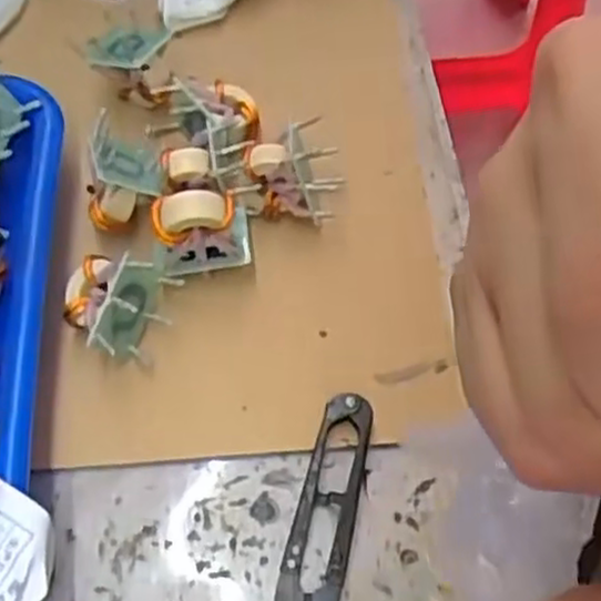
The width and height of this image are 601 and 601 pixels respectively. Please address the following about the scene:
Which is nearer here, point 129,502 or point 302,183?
point 129,502

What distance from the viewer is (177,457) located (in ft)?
1.032

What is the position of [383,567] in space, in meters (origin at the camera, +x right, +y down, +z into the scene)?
(0.031, 0.099, 0.299)

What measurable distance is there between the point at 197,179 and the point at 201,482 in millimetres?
122

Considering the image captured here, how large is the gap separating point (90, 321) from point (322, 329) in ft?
0.304

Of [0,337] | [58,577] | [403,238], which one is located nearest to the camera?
[58,577]

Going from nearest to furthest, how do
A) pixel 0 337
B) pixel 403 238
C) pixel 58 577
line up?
pixel 58 577
pixel 0 337
pixel 403 238

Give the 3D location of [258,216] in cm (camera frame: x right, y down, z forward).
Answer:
(-1.8, -3.6, 36.0)

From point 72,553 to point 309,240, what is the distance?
0.158m

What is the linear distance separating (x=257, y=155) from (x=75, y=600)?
0.619 feet

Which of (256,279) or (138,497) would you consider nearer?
(138,497)

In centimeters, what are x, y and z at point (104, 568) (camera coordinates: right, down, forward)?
(-7.2, 9.8, 29.7)

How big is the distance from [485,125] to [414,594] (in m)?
0.906

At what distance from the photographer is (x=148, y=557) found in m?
0.298

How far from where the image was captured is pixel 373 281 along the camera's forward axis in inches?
13.91

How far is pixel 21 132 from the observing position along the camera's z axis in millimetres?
341

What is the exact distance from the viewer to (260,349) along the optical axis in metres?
0.331

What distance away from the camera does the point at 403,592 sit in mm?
294

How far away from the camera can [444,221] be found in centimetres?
36.6

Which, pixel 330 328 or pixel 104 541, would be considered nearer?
pixel 104 541

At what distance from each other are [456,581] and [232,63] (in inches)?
10.66

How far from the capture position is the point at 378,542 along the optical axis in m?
0.303

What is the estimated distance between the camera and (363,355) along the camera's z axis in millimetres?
334
